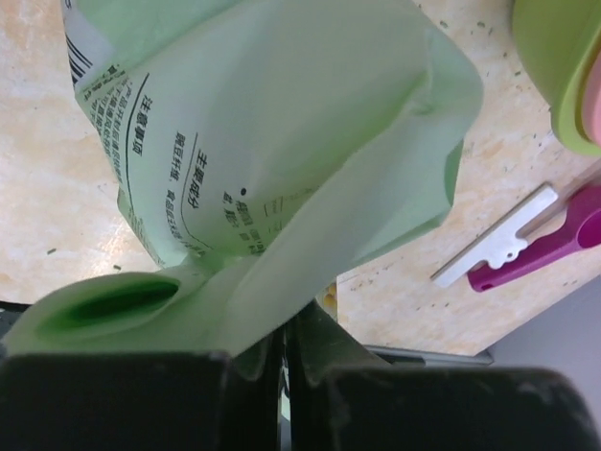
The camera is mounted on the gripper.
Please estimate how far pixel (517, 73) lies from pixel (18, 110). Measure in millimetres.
Roughly 305 mm.
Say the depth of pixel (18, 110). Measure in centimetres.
Roughly 19.9 cm.
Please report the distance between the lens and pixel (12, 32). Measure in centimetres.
Roughly 17.5 cm.
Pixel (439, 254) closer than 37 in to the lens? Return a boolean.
True
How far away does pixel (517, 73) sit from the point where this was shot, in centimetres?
Roughly 28.6 cm.
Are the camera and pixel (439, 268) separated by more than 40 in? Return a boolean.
False
